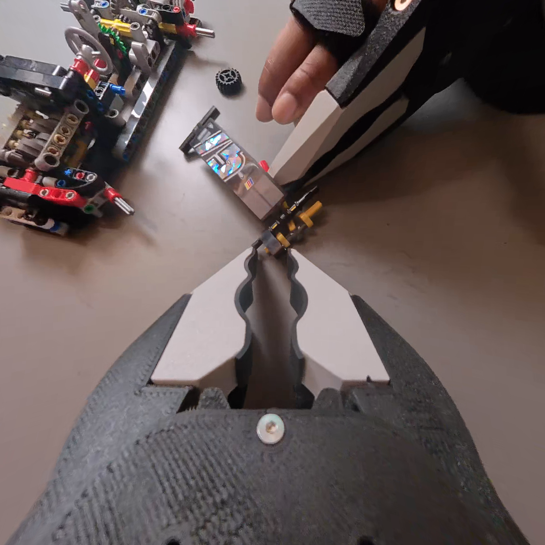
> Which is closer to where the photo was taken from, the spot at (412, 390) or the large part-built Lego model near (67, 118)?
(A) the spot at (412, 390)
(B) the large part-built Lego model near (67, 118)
(A)
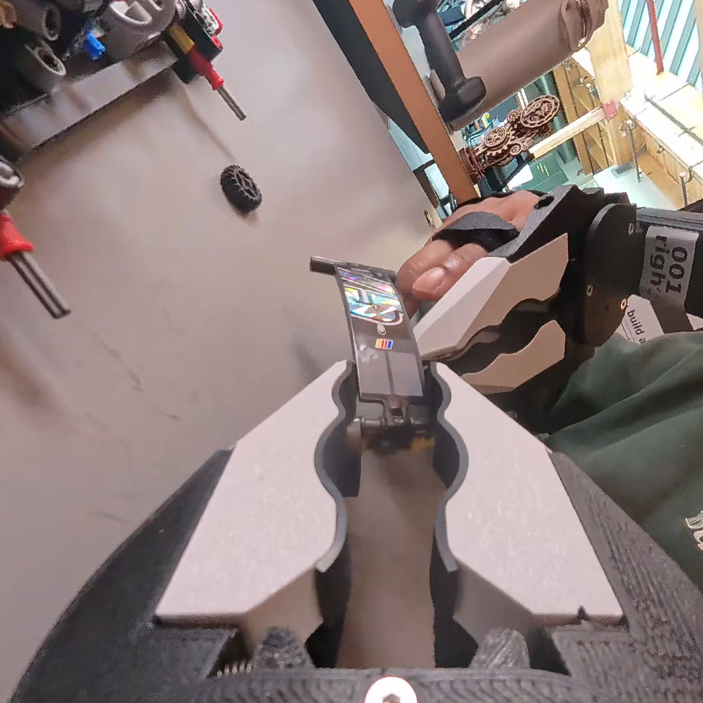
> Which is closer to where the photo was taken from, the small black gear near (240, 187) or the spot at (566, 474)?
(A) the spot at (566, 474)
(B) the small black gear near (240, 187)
(A)
